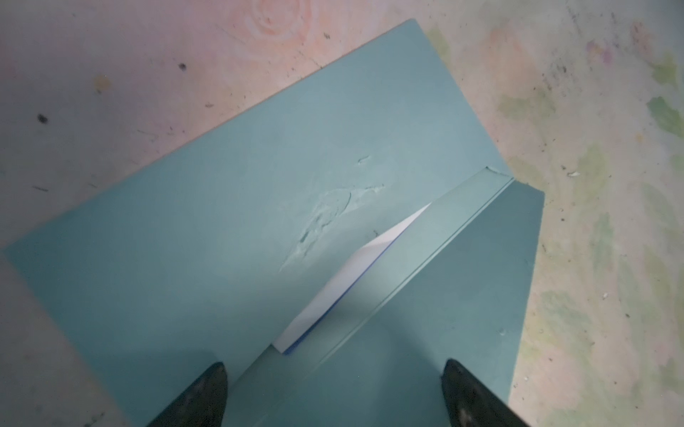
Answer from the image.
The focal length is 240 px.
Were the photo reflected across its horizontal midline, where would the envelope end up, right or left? Left.
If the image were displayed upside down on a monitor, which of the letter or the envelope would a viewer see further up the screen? The letter.
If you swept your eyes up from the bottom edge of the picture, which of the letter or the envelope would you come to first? The letter.
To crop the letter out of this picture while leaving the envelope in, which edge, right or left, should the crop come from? Right.
